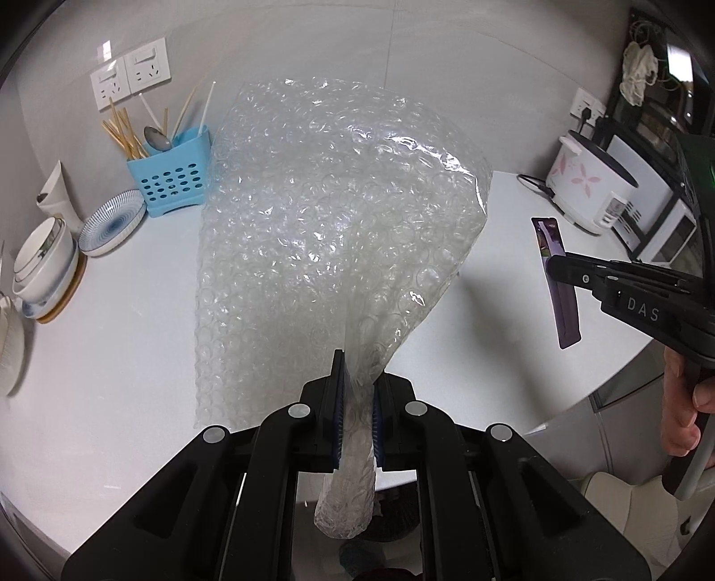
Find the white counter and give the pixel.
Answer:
[112, 349]

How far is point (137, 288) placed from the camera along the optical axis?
1.054ft

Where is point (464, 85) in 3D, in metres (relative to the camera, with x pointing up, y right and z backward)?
(0.411, 0.217, -0.395)

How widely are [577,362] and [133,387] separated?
60.5 centimetres

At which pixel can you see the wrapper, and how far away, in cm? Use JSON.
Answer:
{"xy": [559, 286], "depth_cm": 16.6}

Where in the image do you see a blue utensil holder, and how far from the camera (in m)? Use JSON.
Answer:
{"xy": [172, 179], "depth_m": 0.374}

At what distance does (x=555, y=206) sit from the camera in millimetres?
544

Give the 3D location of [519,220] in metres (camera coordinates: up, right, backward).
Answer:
(0.151, 0.338, -0.478)

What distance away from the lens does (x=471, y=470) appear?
0.062m

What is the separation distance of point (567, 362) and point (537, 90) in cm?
58.0

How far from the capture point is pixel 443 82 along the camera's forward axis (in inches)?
15.41

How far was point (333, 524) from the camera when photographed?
0.366ft

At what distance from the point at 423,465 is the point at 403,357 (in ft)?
0.797

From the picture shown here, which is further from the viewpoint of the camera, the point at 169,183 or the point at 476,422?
the point at 169,183

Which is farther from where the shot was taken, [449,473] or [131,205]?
[131,205]

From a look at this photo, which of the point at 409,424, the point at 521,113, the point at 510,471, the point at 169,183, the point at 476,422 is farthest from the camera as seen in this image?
the point at 521,113

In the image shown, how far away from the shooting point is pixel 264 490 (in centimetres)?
4.7

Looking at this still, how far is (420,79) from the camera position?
1.263 ft

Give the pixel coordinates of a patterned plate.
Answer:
[114,221]

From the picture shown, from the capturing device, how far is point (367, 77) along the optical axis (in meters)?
0.374

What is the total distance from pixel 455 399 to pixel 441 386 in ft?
0.075
